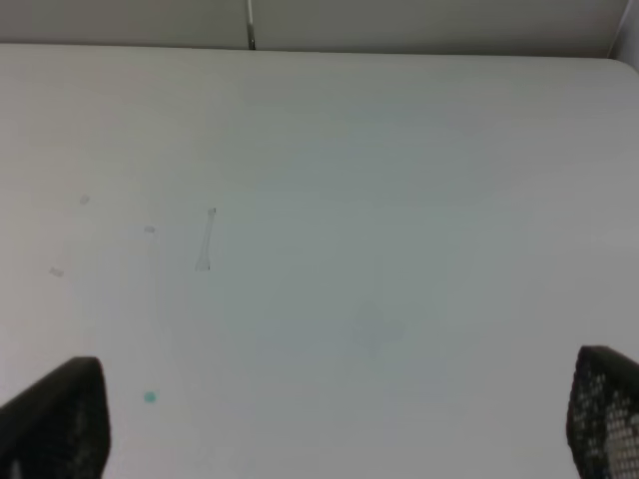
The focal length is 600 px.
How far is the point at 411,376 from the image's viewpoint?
1.344 ft

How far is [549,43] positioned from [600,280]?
1.245ft

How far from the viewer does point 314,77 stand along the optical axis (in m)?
0.65

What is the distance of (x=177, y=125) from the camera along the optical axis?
0.59 m

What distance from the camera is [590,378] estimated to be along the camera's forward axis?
11.2cm

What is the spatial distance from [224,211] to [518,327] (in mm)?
253

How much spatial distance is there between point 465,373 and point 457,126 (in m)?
0.28

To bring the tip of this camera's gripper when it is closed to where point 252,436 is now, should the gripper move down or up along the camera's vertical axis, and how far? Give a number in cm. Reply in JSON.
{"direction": "down", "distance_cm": 9.0}

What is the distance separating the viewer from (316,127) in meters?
0.59

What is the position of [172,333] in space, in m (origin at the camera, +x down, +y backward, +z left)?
(0.064, -0.431, 0.105)

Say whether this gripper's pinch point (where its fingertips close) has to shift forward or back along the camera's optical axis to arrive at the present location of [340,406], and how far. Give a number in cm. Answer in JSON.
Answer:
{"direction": "forward", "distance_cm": 27.5}

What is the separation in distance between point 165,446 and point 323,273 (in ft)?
0.56

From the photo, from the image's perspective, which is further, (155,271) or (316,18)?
(316,18)

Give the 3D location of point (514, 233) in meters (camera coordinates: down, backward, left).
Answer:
(-0.010, -0.500, -0.162)

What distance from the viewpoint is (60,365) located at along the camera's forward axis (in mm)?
412

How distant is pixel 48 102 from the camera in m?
0.61

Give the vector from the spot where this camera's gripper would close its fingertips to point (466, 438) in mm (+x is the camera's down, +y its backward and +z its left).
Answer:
(92, -262, -89)

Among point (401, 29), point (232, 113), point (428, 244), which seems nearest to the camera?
point (428, 244)

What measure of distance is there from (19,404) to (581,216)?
499 millimetres

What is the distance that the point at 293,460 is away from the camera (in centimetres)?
37.1

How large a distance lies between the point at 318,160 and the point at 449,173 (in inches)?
4.76

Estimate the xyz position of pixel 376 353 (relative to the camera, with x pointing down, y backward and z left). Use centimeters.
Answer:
(7.6, -42.1, -4.1)

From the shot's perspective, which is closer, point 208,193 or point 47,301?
point 47,301

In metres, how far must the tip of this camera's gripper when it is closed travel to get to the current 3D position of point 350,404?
0.29

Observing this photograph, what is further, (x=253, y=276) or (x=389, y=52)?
(x=389, y=52)

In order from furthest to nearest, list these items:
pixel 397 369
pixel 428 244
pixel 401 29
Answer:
pixel 401 29, pixel 428 244, pixel 397 369

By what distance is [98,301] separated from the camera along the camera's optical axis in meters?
0.45
